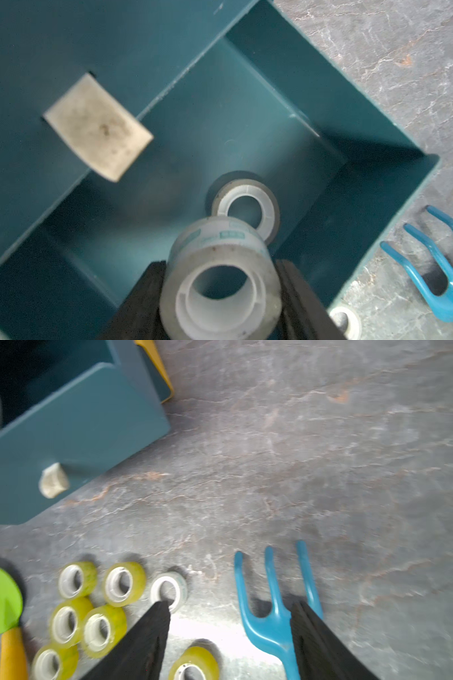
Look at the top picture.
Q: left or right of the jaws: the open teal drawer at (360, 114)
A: right
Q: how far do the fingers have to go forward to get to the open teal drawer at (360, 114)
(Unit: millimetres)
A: 63
